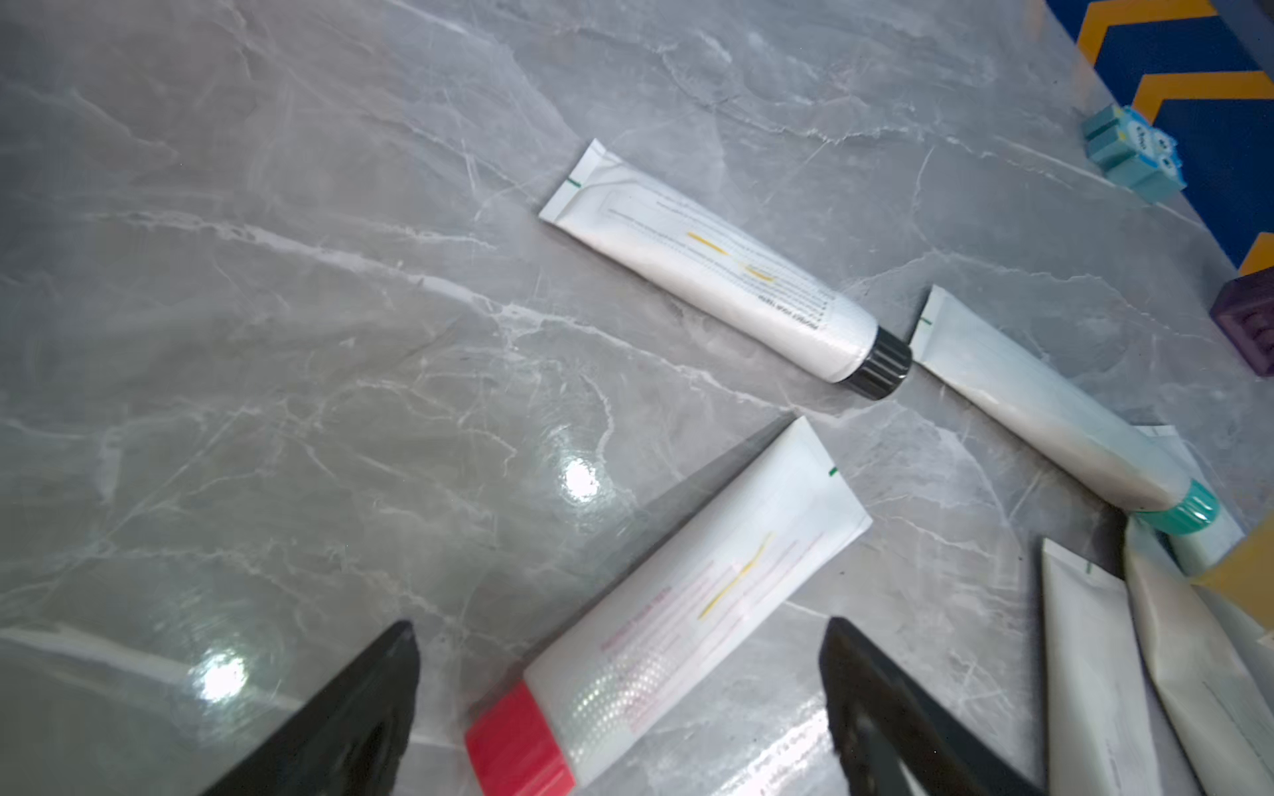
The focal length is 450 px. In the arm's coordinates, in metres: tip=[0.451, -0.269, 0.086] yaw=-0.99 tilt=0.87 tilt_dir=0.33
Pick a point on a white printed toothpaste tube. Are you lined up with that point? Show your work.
White printed toothpaste tube: pixel (612, 675)
Going straight down, the gripper lands at: (583, 622)
Gap right in the picture: about 0.006 m
Gap up in the picture: about -0.012 m
Picture right, in the arm's axes = (cos(yaw), sin(yaw)) = (cos(-0.99), sin(-0.99)) = (0.549, -0.836)
Picture up, in the arm's axes = (-sin(yaw), cos(yaw)) = (0.836, 0.549)
Move = gap right * picture right + gap up * picture up = 0.006 * (0.549, -0.836) + (-0.012) * (0.836, 0.549) = (-0.007, -0.012) m
Goal = tip + move = (0.451, -0.269) + (-0.007, -0.012) = (0.444, -0.281) m
Length of the move = sqrt((-0.007)^2 + (-0.012)^2) = 0.014 m
Lined up (within 0.02 m)? 0.014 < 0.02, so yes
